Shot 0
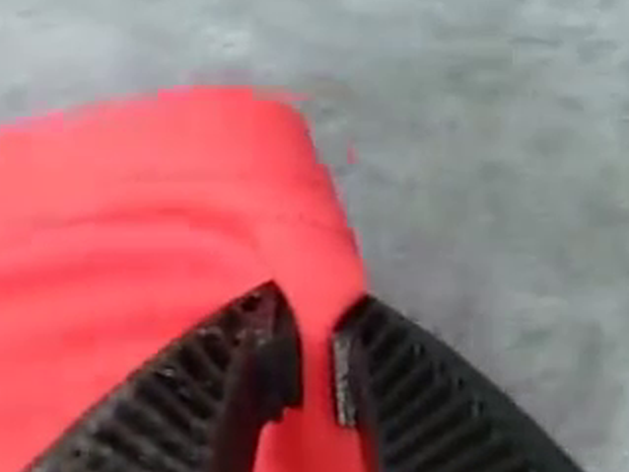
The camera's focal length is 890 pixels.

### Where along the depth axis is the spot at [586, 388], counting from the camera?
roughly 0.188 m

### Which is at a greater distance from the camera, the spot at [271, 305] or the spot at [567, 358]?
the spot at [567, 358]

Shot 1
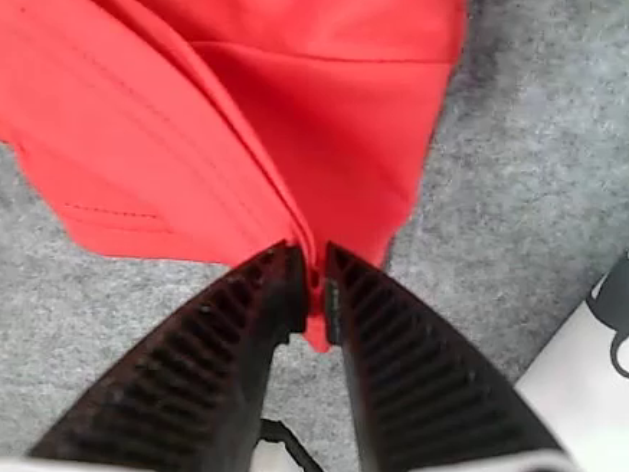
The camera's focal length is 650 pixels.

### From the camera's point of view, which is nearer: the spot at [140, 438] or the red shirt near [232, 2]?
the spot at [140, 438]

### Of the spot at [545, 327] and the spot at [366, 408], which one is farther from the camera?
the spot at [545, 327]

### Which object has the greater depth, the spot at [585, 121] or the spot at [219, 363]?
the spot at [585, 121]

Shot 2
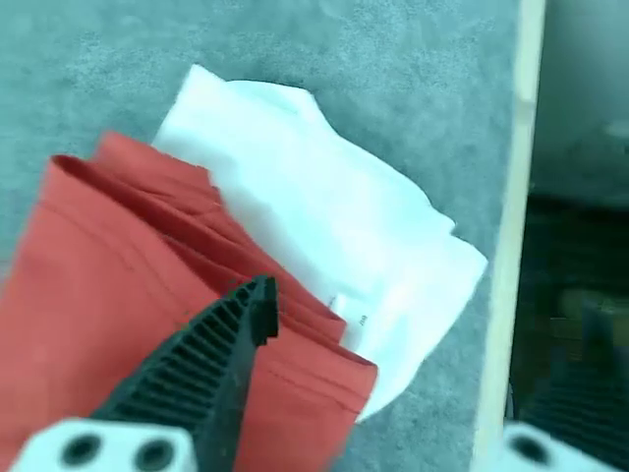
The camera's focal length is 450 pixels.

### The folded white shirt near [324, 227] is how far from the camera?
roughly 0.191 m

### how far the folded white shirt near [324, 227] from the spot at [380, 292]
roughly 0.036 m

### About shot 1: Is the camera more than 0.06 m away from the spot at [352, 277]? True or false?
true

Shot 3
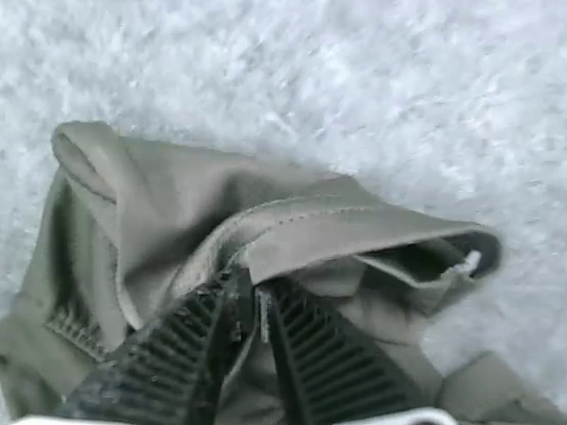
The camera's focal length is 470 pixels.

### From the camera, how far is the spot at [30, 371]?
roughly 0.147 m

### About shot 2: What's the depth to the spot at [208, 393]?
roughly 0.084 m

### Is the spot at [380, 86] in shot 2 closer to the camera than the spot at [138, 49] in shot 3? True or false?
false

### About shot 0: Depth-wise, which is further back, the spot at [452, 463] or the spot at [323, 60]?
the spot at [323, 60]

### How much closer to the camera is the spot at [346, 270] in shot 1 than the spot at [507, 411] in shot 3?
0.026 m

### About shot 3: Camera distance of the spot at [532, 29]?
roughly 0.140 m

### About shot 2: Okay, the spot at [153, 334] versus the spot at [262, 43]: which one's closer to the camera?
the spot at [153, 334]

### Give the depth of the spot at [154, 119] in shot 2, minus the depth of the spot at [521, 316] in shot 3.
0.073 m

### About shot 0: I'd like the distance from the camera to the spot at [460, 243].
roughly 0.188 m

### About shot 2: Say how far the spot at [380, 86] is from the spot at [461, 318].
roughly 0.107 m

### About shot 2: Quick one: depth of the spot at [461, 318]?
roughly 0.188 m

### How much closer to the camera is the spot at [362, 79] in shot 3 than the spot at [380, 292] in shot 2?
0.044 m

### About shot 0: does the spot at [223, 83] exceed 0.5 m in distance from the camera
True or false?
false

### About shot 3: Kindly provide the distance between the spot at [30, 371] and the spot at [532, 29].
roughly 0.183 m

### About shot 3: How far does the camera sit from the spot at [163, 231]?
roughly 0.131 m

